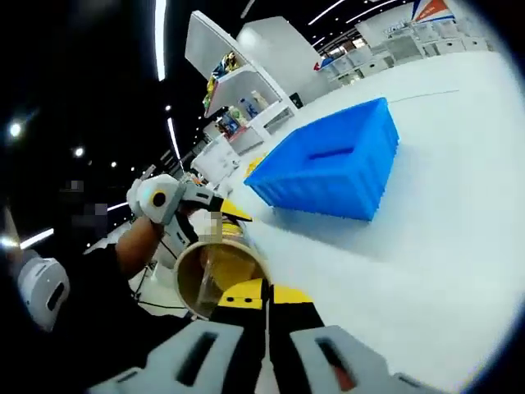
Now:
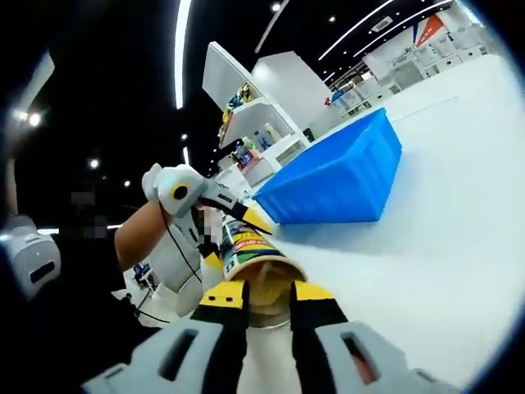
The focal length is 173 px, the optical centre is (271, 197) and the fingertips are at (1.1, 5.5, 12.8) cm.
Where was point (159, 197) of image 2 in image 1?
[142, 208]
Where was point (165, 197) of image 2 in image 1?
[146, 206]
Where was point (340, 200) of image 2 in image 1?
[335, 197]
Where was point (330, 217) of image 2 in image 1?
[323, 209]
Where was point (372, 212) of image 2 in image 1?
[366, 213]
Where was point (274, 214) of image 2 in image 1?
[266, 197]
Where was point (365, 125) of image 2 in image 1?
[363, 119]
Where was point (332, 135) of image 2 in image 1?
[325, 117]
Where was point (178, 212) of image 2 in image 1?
[163, 219]
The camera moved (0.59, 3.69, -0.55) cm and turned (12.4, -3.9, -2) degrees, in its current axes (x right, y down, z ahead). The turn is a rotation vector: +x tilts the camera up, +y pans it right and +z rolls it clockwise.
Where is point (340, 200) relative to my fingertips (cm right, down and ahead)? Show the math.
Match in image 1: (335, 197)
Lens distortion: small
Corrected for the turn = (335, 197) rotated by (-12.4, 3.9, 2) degrees = (350, 238)
Parallax in y = 238 - 200 = 38 px
Pixels from centre = 238 - 197 = 41 px
Depth = (focal length * move down - pixels from centre * move ahead) / parallax = (173 * 3.69 - 41 * (-0.55)) / 38 = (638.37 - (-22.55)) / 38 = 660.92 / 38 = 17.4 cm
Right of the camera ~ 7.4 cm
Down from the camera ~ 0.3 cm
Offset = (right, down, depth) - fingertips = (7.4, 0.3, 17.4) - (1.1, 5.5, 12.8) = (6.3, -5.2, 4.6) cm
If I closed now, would that point be between the fingertips? no
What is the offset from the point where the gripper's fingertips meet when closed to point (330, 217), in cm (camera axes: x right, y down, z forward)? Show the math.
Match in image 1: (323, 209)
Lens distortion: small
Corrected for the turn = (323, 209) rotated by (-12.4, 3.9, 2) degrees = (337, 251)
Parallax in y = 251 - 217 = 34 px
Pixels from centre = 251 - 197 = 54 px
Depth = (focal length * move down - pixels from centre * move ahead) / parallax = (173 * 3.69 - 54 * (-0.55)) / 34 = (638.37 - (-29.7)) / 34 = 668.07 / 34 = 19.6 cm
Right of the camera ~ 7.0 cm
Down from the camera ~ 2.4 cm
Offset = (right, down, depth) - fingertips = (7.0, 2.4, 19.6) - (1.1, 5.5, 12.8) = (5.9, -3.1, 6.8) cm
If I closed now, would that point be between the fingertips? no
